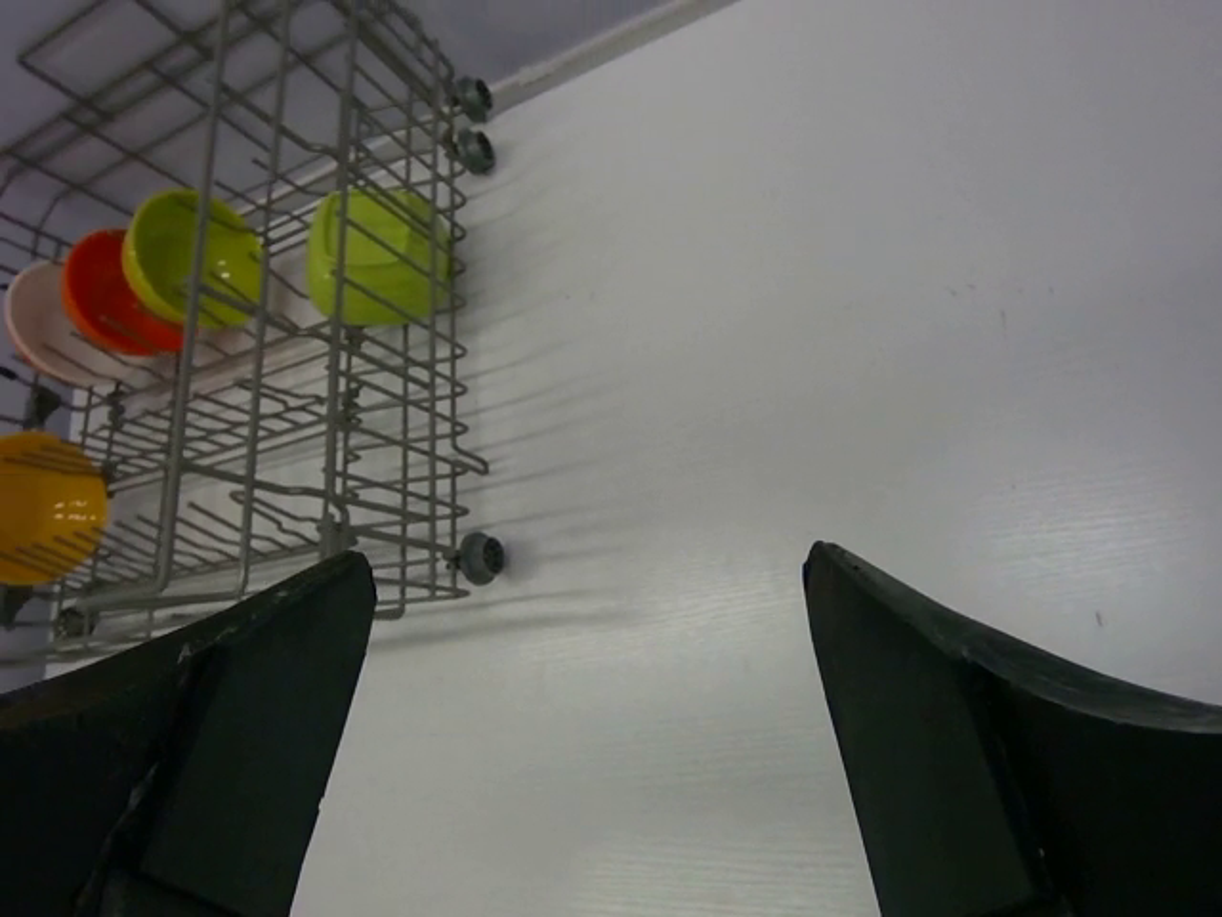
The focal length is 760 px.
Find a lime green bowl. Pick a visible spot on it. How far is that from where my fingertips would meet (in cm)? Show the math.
Where the fingertips would meet: pixel (588, 561), depth ≈ 14.9 cm
Lime green bowl: pixel (396, 218), depth ≈ 52.0 cm
Ahead = object depth − fingertip depth = 52.0 − 14.9 = 37.1 cm
Right of the fingertips ≈ -14.6 cm
Down from the fingertips ≈ -18.9 cm
Distance = √(ahead² + right² + down²) = √(37.1² + (-14.6)² + (-18.9)²) = 44.1 cm
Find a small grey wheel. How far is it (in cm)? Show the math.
Pixel: (472, 148)
Opposite edges: (457, 132), (492, 167)
Size in the image = √((492 − 457)² + (167 − 132)²) = 49 px
True size ≈ 3.6 cm
Distance = focal length × true size ÷ size in the image = 760 × 3.6 ÷ 49 = 55.8 cm
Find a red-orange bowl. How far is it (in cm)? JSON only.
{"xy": [104, 306], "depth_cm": 62.3}
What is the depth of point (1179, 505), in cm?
36.3
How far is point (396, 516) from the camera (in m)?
0.567
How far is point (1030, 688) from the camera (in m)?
0.075
